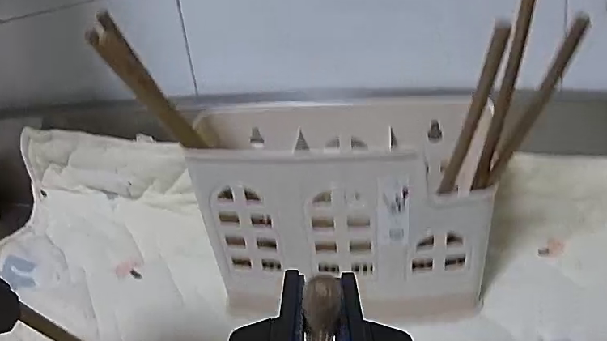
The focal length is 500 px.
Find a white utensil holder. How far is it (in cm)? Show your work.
Location: (298, 186)
Opposite edges: (203, 216), (493, 203)
Apparent size = √((493 - 203)² + (216 - 203)²) = 290 px
Real size ≈ 18.6 cm
Distance = focal length · real size / apparent size = 500 · 18.6 / 290 = 32.1 cm
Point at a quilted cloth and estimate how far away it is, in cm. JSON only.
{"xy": [604, 311], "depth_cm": 31.3}
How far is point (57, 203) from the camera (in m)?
0.488
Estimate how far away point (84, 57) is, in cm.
46.9
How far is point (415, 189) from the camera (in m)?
0.285
